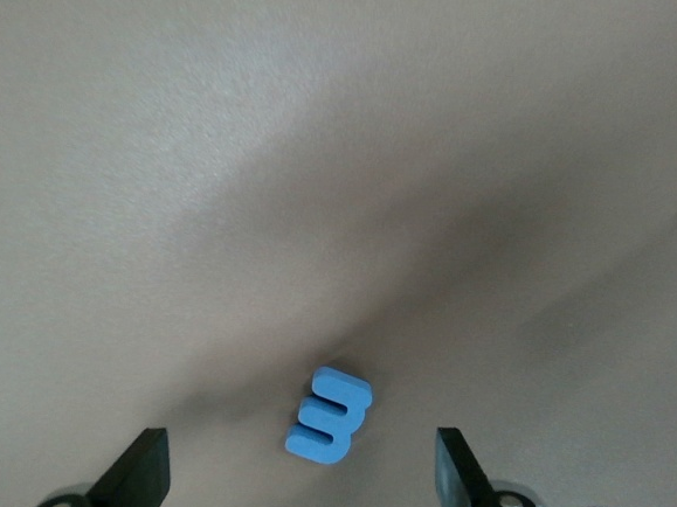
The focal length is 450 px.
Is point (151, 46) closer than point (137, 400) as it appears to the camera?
Yes

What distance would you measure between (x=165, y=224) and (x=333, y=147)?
6.7cm

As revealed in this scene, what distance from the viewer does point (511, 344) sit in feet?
0.578

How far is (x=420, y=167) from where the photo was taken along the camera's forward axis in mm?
162

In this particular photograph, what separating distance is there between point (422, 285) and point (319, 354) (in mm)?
48

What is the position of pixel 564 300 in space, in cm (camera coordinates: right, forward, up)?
(8.6, 17.3, -1.8)

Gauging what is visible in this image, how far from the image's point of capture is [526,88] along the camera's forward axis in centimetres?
15.8

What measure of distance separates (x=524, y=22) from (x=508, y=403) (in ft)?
0.462

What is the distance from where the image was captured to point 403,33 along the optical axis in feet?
0.503

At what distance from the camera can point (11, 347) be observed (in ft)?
0.558

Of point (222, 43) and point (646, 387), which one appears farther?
point (646, 387)

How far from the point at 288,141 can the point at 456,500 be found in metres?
0.123

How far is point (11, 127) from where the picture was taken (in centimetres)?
15.5

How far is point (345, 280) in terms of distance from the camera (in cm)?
16.9

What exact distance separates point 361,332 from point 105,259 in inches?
3.90

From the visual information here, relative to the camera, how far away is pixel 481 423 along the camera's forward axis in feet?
0.599

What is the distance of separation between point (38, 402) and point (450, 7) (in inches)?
8.33

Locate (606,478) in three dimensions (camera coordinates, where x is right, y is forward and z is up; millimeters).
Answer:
(114, 189, -96)

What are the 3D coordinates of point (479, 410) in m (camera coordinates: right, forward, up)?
(0.057, 0.181, -0.064)

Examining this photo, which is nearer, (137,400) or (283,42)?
(283,42)

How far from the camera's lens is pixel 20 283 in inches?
6.52
